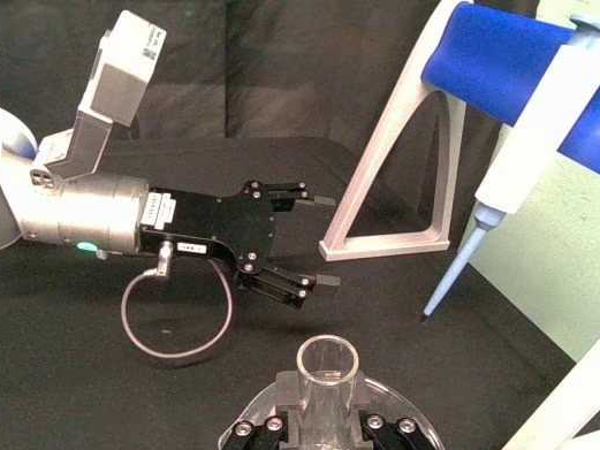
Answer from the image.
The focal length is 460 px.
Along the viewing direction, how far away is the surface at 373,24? approximately 71.7 cm
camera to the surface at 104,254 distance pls approximately 36.2 cm
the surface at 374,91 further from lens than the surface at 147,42 yes
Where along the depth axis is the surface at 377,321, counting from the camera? approximately 44.5 cm
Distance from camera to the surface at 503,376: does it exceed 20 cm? yes
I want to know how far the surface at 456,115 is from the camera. approximately 46.1 cm
